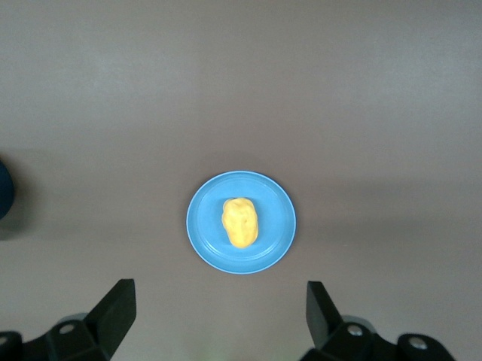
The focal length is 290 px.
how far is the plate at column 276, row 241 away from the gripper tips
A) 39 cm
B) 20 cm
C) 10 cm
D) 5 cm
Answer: A
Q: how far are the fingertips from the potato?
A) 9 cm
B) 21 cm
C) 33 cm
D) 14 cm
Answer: C
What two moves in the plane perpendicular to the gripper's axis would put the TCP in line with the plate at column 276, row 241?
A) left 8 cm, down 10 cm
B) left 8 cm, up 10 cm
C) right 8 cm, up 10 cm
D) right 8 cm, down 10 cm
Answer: D
